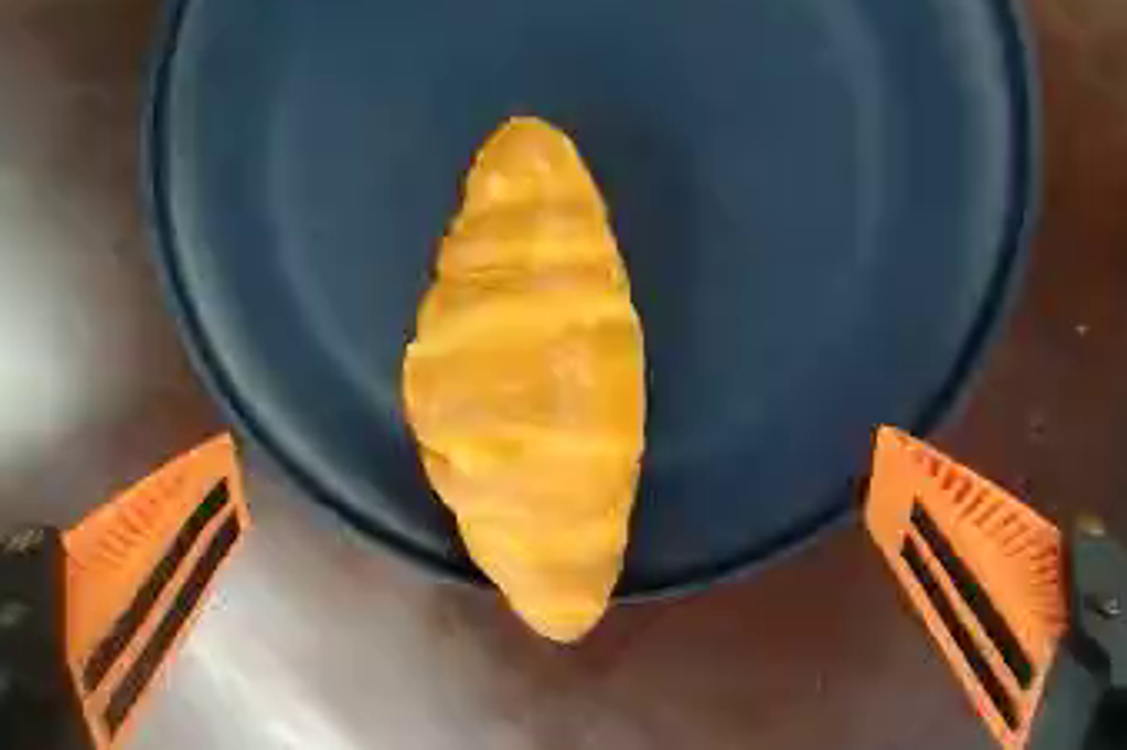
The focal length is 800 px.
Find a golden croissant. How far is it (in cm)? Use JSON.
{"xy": [528, 348], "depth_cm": 20.2}
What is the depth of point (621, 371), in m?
0.21
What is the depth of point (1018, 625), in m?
0.12
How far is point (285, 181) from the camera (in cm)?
25.1
